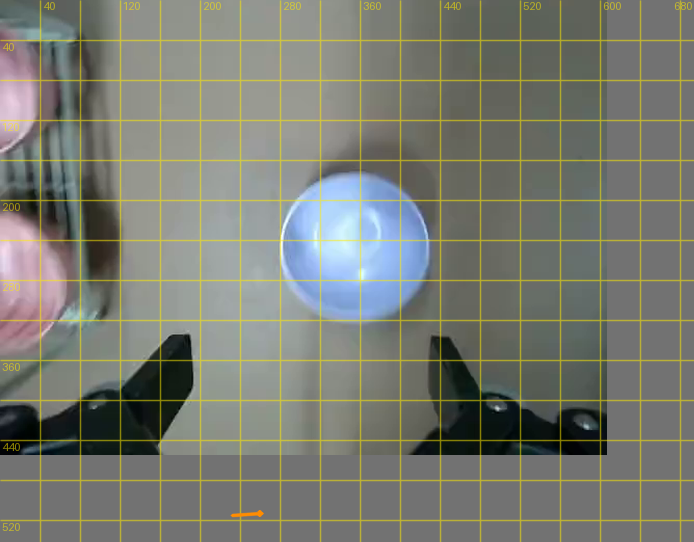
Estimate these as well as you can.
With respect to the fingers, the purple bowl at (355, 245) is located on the right.
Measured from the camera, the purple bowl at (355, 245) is 417 mm away.
